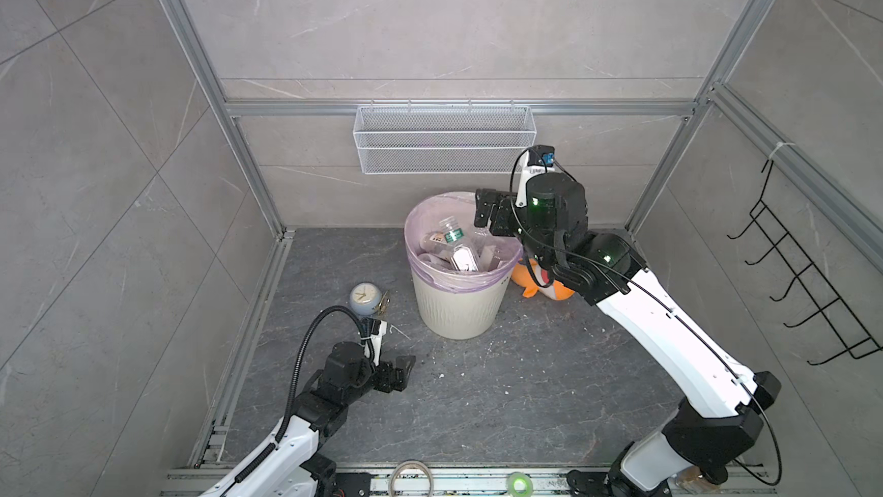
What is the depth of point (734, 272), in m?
0.859
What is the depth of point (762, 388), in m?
0.418
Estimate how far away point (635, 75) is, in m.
0.886
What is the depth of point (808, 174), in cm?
66.2
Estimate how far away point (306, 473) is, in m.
0.637
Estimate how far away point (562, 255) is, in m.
0.472
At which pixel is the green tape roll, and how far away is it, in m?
(520, 486), 0.768 m
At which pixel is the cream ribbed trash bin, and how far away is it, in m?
(476, 311), 0.852 m
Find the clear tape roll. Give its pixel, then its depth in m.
(404, 463), 0.773 m
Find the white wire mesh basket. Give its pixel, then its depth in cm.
(396, 144), 95.2 cm
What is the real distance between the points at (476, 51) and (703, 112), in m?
0.593
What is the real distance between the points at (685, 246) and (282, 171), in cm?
113.1
